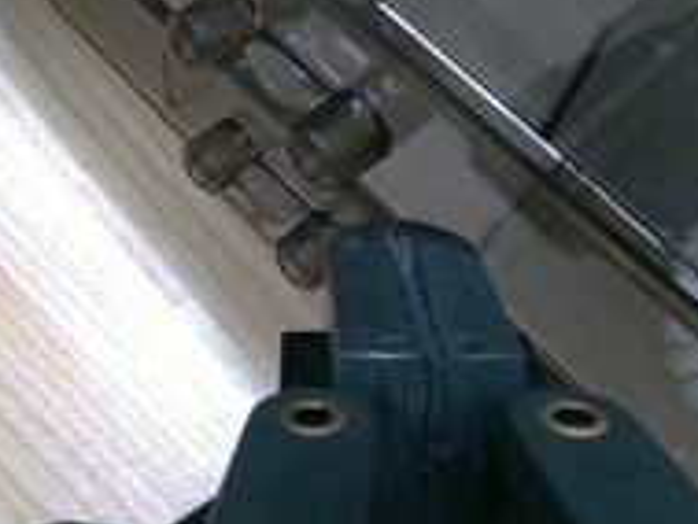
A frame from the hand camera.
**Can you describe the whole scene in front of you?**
My dark gripper, with two brass-coloured rings on it, reaches up from the bottom of the view. Beyond it is a smoky transparent plastic object with several short cylindrical knobs sticking out. A pale wood-grained surface fills the left side, with a bright patch of light on it.

**Of pixel 278,12 and pixel 507,5, which has the smaller depth?**
pixel 507,5

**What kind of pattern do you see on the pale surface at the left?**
It has a wood-grain pattern of fine lines.

**Give the depth of pixel 459,415 relative to the camera. (Unit: millimetres)**
roughly 75 mm

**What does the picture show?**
It shows a dark gripper close to a smoky, see-through plastic object with short round knobs, on a pale wood-grained surface.

**The drawer knobs at pixel 341,138 closer than 60 mm to the lens?**
no

**How far off is pixel 644,208 from whoever took this picture in millimetres?**
roughly 82 mm

